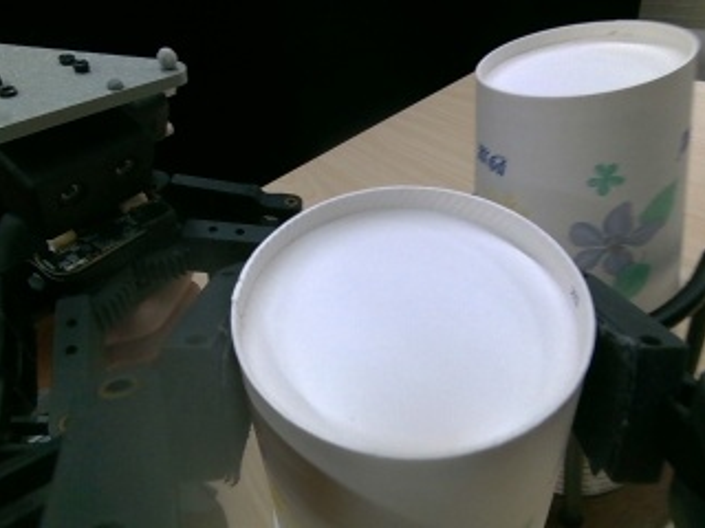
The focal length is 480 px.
- So how far away from us is the point at (399,141) in this picture?
- In this image, the depth of the point at (399,141) is roughly 52.0 cm.
- For this image, determine the depth of the point at (681,410).
- Measured from the camera, the point at (681,410) is 6.8 cm away.
- Estimate the camera's range to the point at (252,223).
- In camera coordinates, the point at (252,223) has a depth of 19.2 cm.
